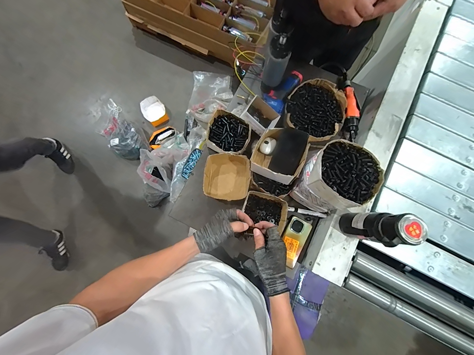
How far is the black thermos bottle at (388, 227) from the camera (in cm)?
53.7
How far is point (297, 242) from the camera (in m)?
0.686
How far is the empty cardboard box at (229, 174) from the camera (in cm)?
71.2
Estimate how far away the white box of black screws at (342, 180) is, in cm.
58.3
